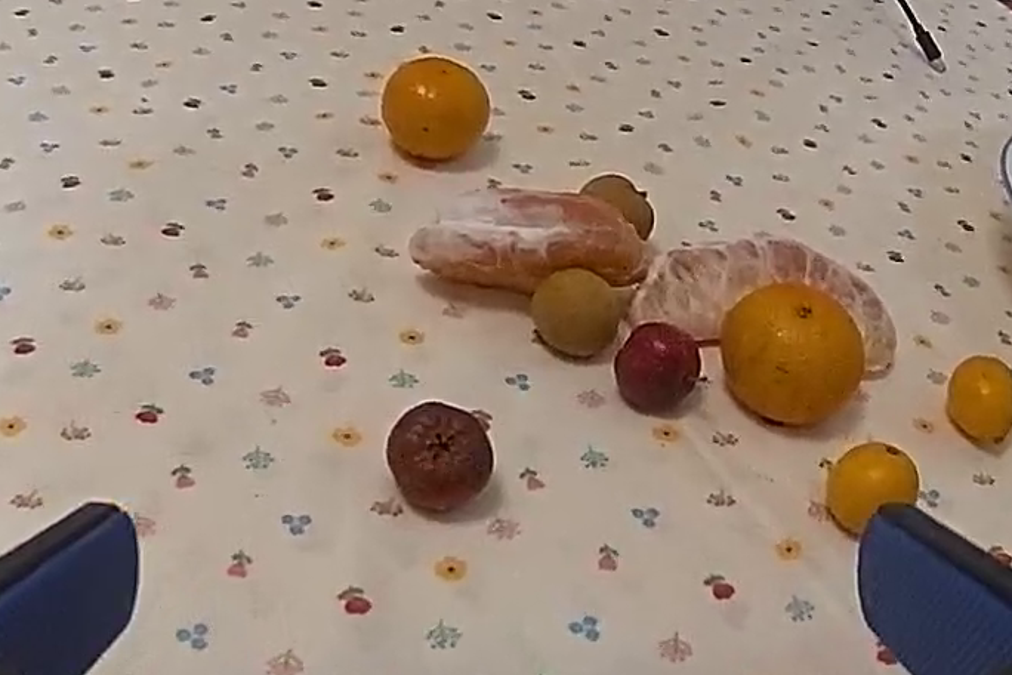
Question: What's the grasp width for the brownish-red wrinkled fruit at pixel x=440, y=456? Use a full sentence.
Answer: In reality, the brownish-red wrinkled fruit at pixel x=440, y=456 is 2.6 centimetres wide.

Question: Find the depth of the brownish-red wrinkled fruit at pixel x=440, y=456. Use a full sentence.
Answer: Seen from the camera, the brownish-red wrinkled fruit at pixel x=440, y=456 lies at a depth of 25.8 centimetres.

